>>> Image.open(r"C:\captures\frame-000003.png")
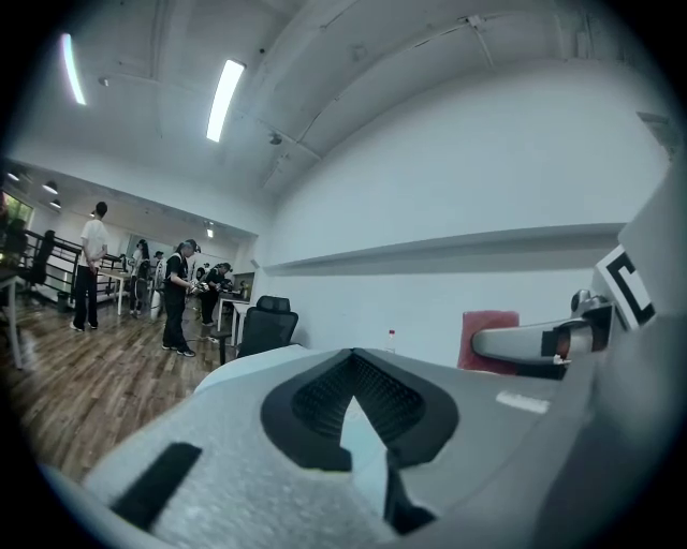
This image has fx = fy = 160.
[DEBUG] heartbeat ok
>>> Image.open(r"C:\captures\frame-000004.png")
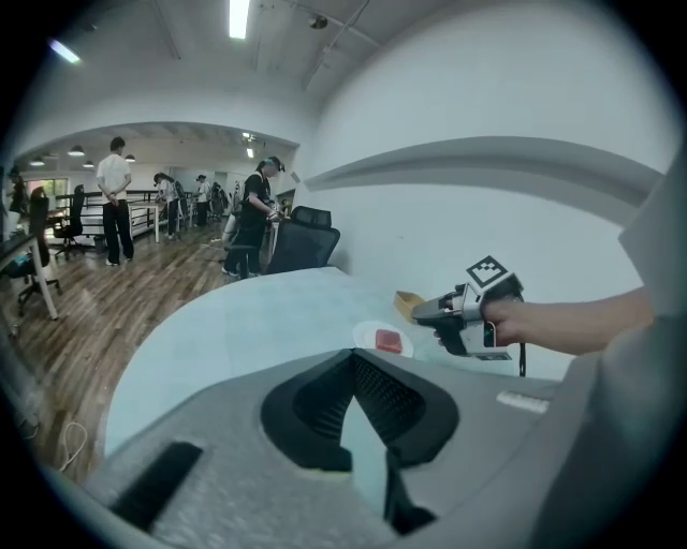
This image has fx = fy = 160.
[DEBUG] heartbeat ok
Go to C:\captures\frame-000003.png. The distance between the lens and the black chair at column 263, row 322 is 5 feet.
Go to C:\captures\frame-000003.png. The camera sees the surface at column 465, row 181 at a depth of 2 feet.
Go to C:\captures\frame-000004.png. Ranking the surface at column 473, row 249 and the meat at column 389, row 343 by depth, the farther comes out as the surface at column 473, row 249.
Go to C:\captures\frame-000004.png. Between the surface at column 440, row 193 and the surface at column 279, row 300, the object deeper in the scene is the surface at column 440, row 193.
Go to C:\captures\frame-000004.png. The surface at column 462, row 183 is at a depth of 2 feet.
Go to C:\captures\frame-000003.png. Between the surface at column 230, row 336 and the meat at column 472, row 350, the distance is 5 feet.
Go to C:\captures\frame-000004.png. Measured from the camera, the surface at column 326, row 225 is 4 feet away.
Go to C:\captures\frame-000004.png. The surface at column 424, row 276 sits 3 feet from the camera.
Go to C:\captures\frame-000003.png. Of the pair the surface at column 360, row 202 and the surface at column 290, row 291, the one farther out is the surface at column 290, row 291.
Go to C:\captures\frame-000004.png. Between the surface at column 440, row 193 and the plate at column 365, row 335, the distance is 3 feet.
